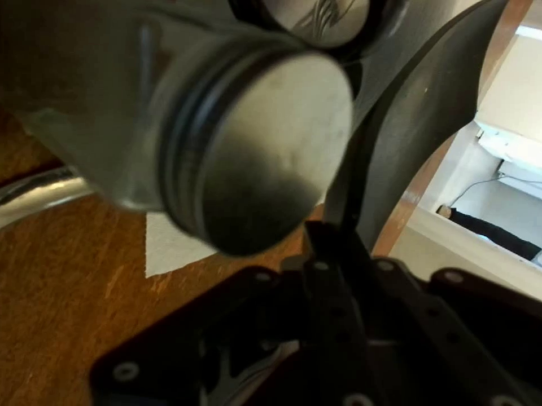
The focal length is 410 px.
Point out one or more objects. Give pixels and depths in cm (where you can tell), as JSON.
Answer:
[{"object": "tray", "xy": [428, 107], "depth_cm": 17.4}, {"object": "metal lid", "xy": [276, 151]}]

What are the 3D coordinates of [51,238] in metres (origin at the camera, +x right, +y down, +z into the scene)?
(-0.092, 0.015, 0.169)

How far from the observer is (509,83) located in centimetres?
235.0

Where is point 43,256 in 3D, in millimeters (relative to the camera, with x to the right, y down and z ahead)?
(-96, 23, 170)

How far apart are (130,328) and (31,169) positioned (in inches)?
4.68

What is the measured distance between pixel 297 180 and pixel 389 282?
50 mm

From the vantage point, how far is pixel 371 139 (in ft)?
0.521

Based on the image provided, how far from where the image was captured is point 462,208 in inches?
156.44

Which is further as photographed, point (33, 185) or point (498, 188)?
point (498, 188)

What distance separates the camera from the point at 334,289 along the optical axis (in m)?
0.111

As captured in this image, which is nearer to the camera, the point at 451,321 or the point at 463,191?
the point at 451,321

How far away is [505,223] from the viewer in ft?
13.566

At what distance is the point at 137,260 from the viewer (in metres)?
0.211

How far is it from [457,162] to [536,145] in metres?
0.765

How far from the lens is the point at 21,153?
5.64 inches

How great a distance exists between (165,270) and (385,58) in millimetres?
197

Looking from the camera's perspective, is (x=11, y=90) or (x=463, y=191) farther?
(x=463, y=191)

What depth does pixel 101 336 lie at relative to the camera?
218 mm
